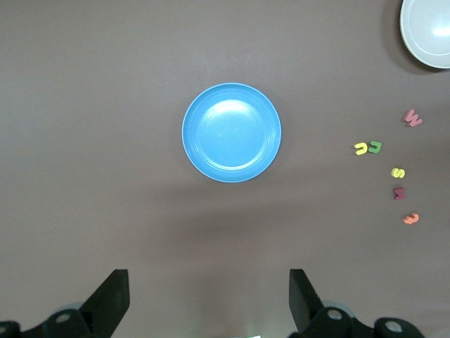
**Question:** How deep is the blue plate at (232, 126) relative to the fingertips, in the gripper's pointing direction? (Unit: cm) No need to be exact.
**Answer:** ~41 centimeters

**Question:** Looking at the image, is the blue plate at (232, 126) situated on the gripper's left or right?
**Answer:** right

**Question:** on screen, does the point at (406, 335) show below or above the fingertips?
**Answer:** below

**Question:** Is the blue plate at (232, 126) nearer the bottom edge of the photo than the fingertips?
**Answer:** no

